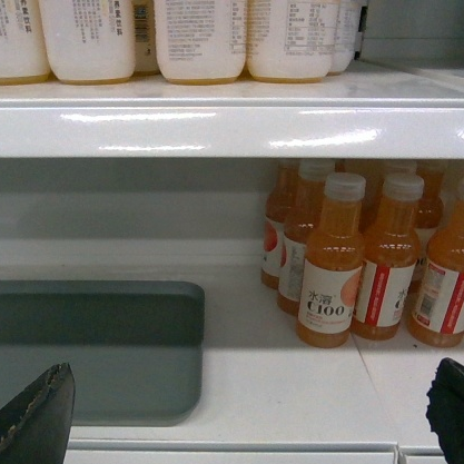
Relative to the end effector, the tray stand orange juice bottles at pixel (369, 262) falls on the right.
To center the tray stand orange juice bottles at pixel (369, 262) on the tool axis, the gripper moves 0.166 m right and 0.162 m down.
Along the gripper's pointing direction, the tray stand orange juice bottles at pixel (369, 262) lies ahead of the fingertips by 0.354 m.
